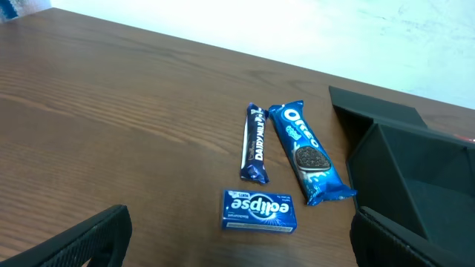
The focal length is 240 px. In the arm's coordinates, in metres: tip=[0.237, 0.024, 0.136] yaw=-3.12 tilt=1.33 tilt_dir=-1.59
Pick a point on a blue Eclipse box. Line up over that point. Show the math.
Blue Eclipse box: at (260, 211)
Spot straight below the gripper: below the picture
Error right in the picture ≈ 0.046 m
Error up in the picture ≈ 0.086 m
Picture right, in the arm's axes = (cos(yaw), sin(yaw)) = (cos(-3.12), sin(-3.12)) = (-1.000, -0.022)
Picture up, in the arm's axes = (-sin(yaw), cos(yaw)) = (0.022, -1.000)
Move = error right × picture right + error up × picture up = 0.046 × (-1.000, -0.022) + 0.086 × (0.022, -1.000) = (-0.044, -0.087) m
New position = tip + move = (0.237, 0.024) + (-0.044, -0.087) = (0.193, -0.063) m
Distance to move = √((-0.044)² + (-0.087)²) = 0.097 m
Already lined up (within 0.02 m)? 0.097 ≥ 0.02, so no
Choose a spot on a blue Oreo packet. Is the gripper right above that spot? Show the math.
Blue Oreo packet: at (323, 188)
Spot straight below the gripper: below the picture
Error right in the picture ≈ 0.119 m
Error up in the picture ≈ 0.116 m
Picture right, in the arm's axes = (cos(yaw), sin(yaw)) = (cos(-3.12), sin(-3.12)) = (-1.000, -0.022)
Picture up, in the arm's axes = (-sin(yaw), cos(yaw)) = (0.022, -1.000)
Move = error right × picture right + error up × picture up = 0.119 × (-1.000, -0.022) + 0.116 × (0.022, -1.000) = (-0.116, -0.119) m
New position = tip + move = (0.237, 0.024) + (-0.116, -0.119) = (0.121, -0.095) m
Distance to move = √((-0.116)² + (-0.119)²) = 0.166 m
Lined up (within 0.02 m)? 0.166 ≥ 0.02, so no
